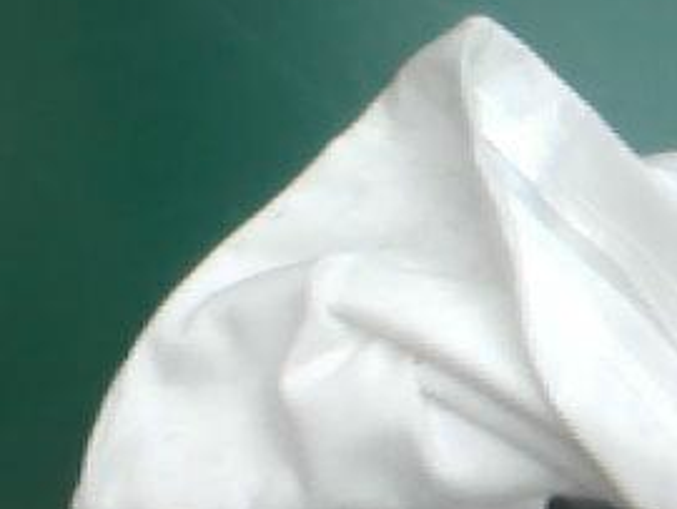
**Which object, the point at (608, 450) or the point at (387, 46), has more distance to the camera?**
The point at (387, 46) is deeper.

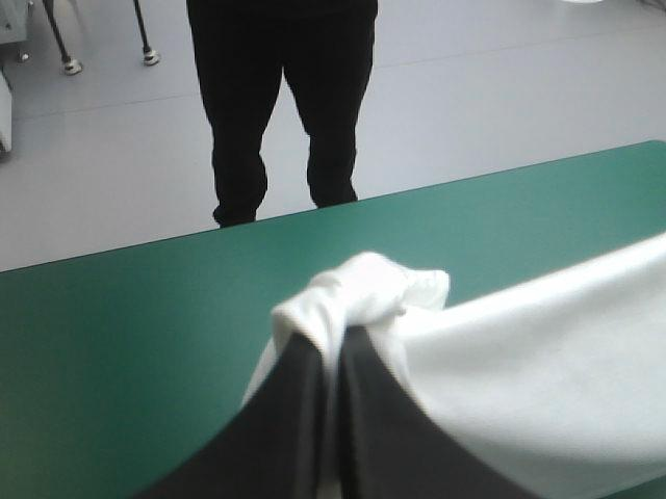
**Which object, the point at (75, 56) or the point at (470, 130), has more distance to the camera?**
The point at (75, 56) is deeper.

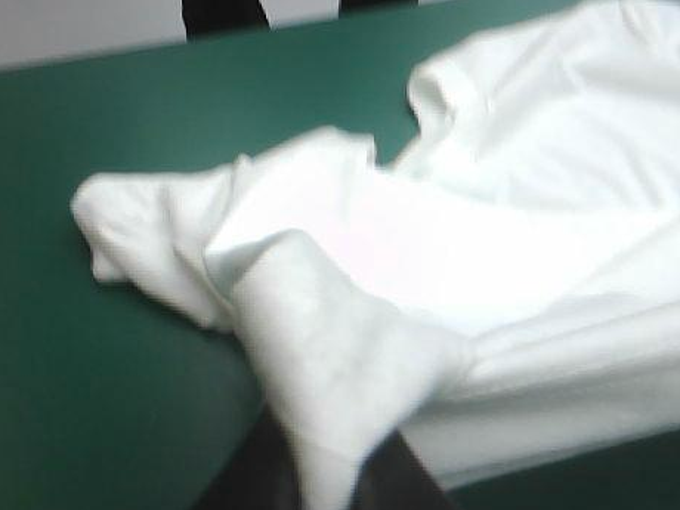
**Which object, the point at (306, 111) or the point at (130, 311), has more distance to the camera?**
The point at (306, 111) is deeper.

